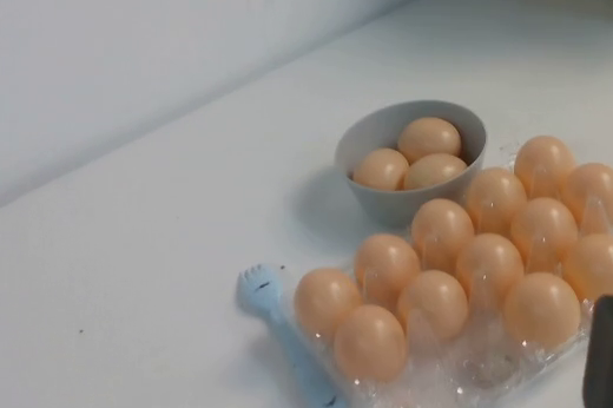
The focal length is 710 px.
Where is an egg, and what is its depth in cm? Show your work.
Pixel: (428, 136)
Edges: (397, 143), (459, 134)
Apparent span = √((459 − 397)² + (143 − 134)²) = 63 px
Actual span ≈ 5.1 cm
Distance from the camera = focal length × actual span ÷ apparent span = 710 × 5.1 ÷ 63 = 57.5 cm
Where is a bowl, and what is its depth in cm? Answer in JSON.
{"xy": [394, 209], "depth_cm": 54.0}
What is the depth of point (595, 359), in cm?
11.3
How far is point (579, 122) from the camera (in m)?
0.620
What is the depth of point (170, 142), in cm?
74.8
